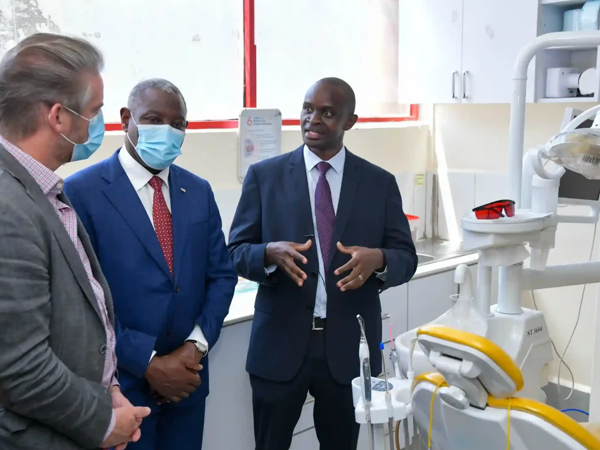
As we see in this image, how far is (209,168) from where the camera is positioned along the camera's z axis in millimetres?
2770

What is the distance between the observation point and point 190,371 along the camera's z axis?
1.74m

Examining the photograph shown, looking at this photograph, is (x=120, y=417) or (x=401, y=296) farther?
(x=401, y=296)

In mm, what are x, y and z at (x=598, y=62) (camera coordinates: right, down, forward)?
(1368, -746, 2759)

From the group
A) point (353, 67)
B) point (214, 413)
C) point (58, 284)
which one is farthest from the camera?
point (353, 67)

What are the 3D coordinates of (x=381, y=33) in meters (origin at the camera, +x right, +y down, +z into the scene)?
(0.49, -1.15, 3.64)

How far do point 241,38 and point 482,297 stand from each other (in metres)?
1.91

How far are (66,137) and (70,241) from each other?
0.21 meters

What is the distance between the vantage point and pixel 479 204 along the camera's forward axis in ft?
11.8

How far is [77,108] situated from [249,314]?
48.4 inches

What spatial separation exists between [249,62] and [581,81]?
1.58m

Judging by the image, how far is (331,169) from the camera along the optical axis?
2079 mm

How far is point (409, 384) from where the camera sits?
1.43 metres

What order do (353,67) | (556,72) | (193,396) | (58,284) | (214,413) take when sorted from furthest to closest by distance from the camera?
1. (353,67)
2. (556,72)
3. (214,413)
4. (193,396)
5. (58,284)

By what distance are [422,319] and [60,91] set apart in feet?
7.53

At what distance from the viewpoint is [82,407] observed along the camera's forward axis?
119 cm

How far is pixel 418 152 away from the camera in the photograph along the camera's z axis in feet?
12.5

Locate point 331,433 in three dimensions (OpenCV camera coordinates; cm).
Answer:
(10, 70, 202)

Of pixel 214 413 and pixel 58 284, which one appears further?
pixel 214 413

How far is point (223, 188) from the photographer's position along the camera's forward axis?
2833 mm

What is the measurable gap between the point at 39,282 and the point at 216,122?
1.84 m

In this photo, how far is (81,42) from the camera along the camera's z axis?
1274 millimetres

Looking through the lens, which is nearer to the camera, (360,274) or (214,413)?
(360,274)
